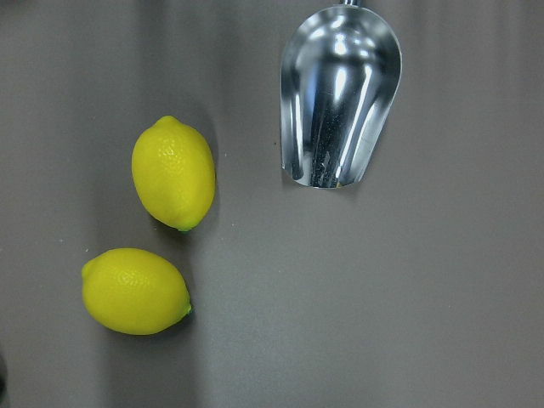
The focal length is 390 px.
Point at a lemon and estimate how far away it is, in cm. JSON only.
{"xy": [134, 291], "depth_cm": 30.8}
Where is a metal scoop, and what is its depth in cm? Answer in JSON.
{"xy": [342, 59], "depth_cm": 31.8}
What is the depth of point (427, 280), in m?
0.38
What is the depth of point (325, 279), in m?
0.37
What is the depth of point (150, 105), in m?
0.35
